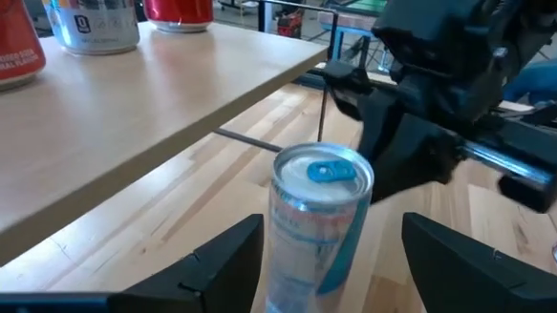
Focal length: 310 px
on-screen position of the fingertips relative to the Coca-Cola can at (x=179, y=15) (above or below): Below.
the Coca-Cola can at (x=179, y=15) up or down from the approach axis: Up.
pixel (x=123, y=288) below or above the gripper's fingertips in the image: Below.
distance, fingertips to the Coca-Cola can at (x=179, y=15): 11 inches.
